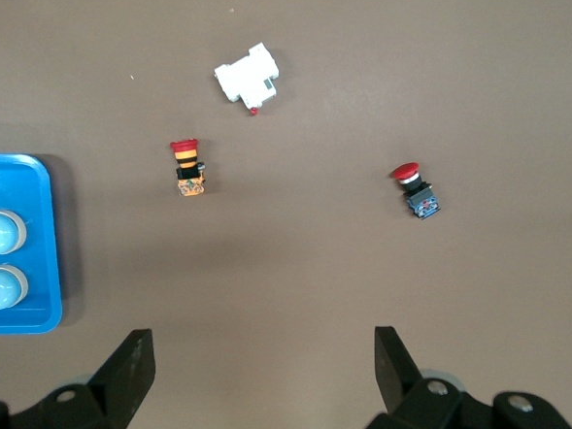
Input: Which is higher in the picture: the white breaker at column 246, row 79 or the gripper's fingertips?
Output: the white breaker at column 246, row 79
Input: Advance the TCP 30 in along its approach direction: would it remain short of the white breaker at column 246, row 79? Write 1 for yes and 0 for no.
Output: 0
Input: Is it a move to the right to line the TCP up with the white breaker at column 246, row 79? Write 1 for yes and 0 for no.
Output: 0
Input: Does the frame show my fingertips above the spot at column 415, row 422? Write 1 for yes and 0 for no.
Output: 1
